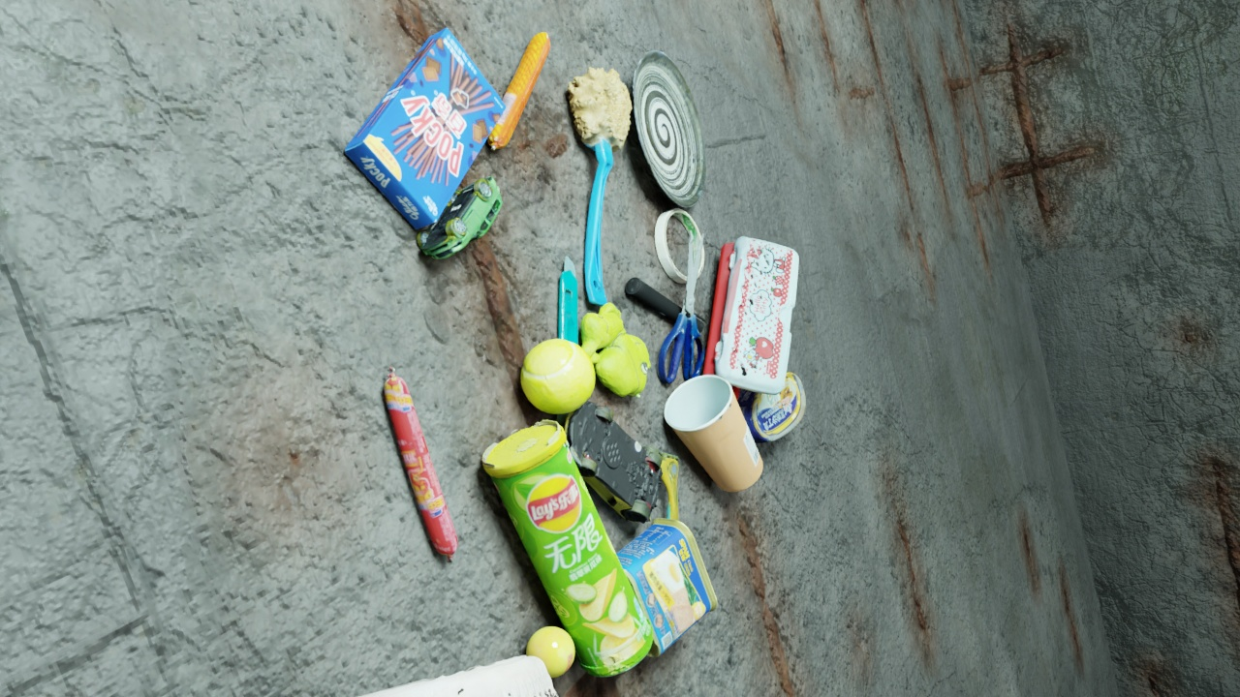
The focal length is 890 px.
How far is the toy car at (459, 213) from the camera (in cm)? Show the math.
Opposite edges: (494, 177), (422, 253)
True span across the line of sight ≈ 8.5 cm
Span in pixels = sqrt((494 - 422)^2 + (253 - 177)^2) = 105 px
Distance = focal length * true span / span in pixels = 890 * 8.5 / 105 = 72.0 cm
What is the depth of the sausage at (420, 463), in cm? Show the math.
Opposite edges: (388, 374), (449, 559)
True span across the line of sight ≈ 14.6 cm
Span in pixels = sqrt((449 - 388)^2 + (559 - 374)^2) = 195 px
Distance = focal length * true span / span in pixels = 890 * 14.6 / 195 = 66.6 cm
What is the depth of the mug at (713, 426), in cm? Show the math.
Opposite edges: (679, 385), (757, 481)
True span across the line of sight ≈ 13.6 cm
Span in pixels = sqrt((757 - 679)^2 + (481 - 385)^2) = 124 px
Distance = focal length * true span / span in pixels = 890 * 13.6 / 124 = 97.6 cm
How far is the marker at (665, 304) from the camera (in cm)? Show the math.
Opposite edges: (625, 283), (704, 332)
True span across the line of sight ≈ 10.1 cm
Span in pixels = sqrt((704 - 625)^2 + (332 - 283)^2) = 93 px
Distance = focal length * true span / span in pixels = 890 * 10.1 / 93 = 96.7 cm
